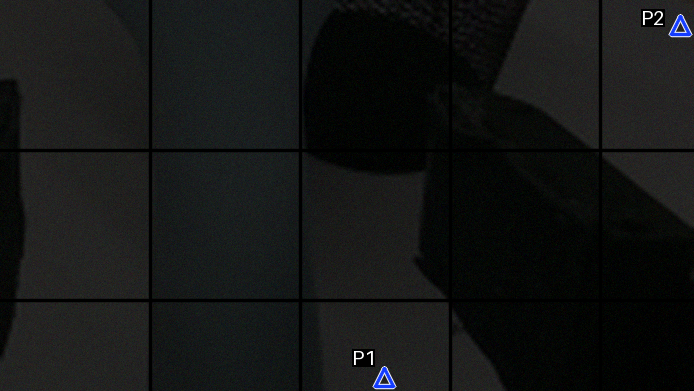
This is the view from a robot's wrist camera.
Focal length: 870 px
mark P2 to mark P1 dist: 22.3 cm
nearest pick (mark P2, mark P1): mark P1
